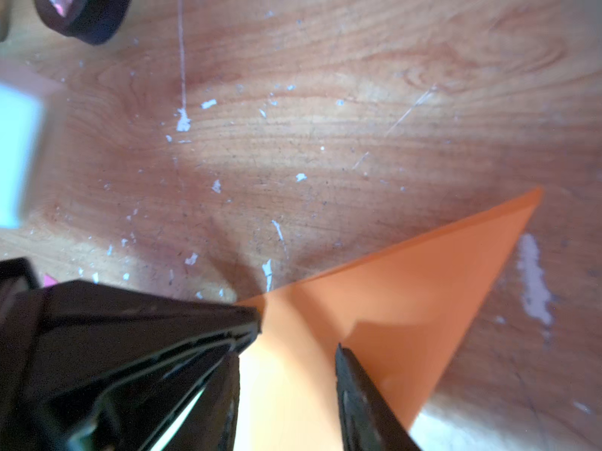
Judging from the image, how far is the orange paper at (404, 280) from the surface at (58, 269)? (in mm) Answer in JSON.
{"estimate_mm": 277}
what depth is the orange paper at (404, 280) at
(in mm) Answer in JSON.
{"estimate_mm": 104}
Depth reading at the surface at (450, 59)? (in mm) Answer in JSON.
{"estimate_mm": 95}
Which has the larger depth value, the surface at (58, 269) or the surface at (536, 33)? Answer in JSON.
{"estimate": "surface at (58, 269)"}
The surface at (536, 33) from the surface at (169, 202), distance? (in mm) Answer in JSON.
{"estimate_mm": 179}
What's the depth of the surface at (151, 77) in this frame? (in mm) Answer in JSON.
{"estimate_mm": 155}
